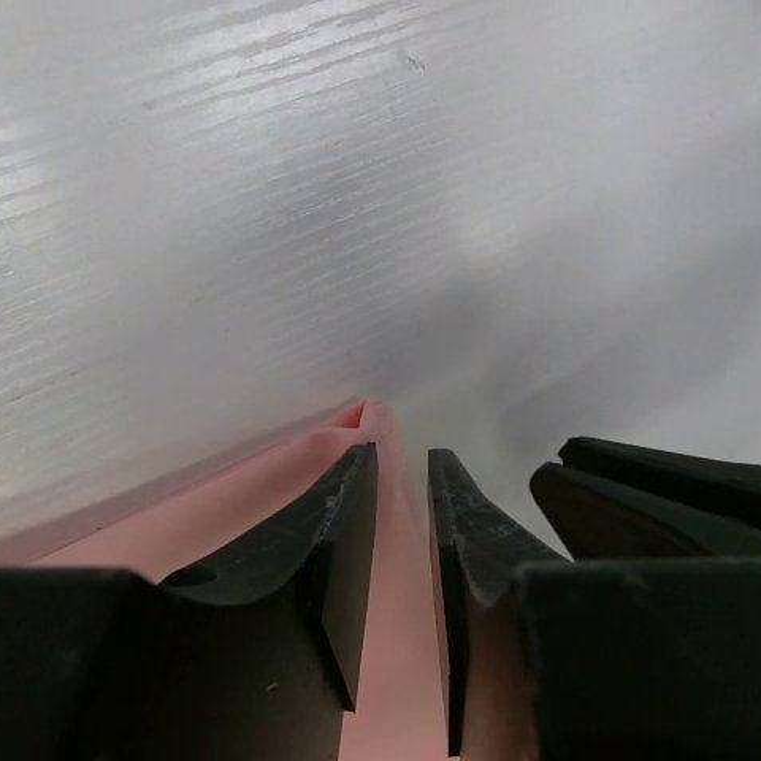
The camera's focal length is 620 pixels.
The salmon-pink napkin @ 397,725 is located 12.4 cm from the end effector's fingertips.
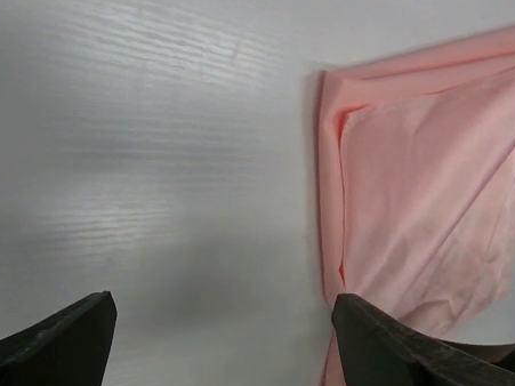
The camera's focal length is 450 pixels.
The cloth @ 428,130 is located 22.2 cm from the end effector's fingertips.
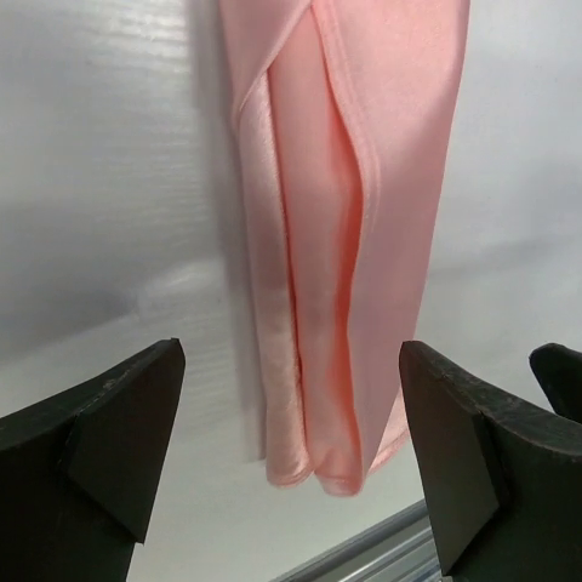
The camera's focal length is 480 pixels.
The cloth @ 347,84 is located 8.6 cm from the end effector's fingertips.
